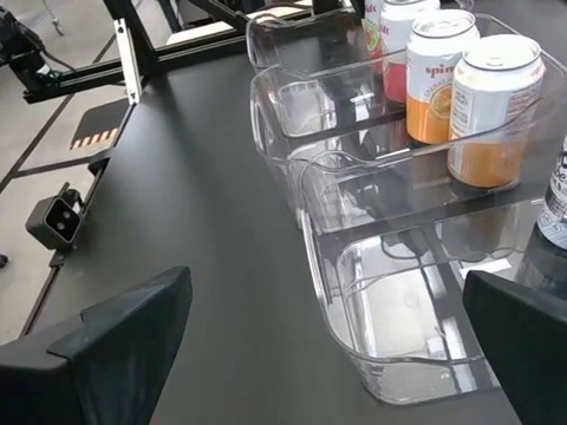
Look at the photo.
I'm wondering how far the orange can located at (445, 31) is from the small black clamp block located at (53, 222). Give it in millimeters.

450 millimeters

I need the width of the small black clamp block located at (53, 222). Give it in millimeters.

53 millimeters

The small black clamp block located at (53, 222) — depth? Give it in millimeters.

429 millimeters

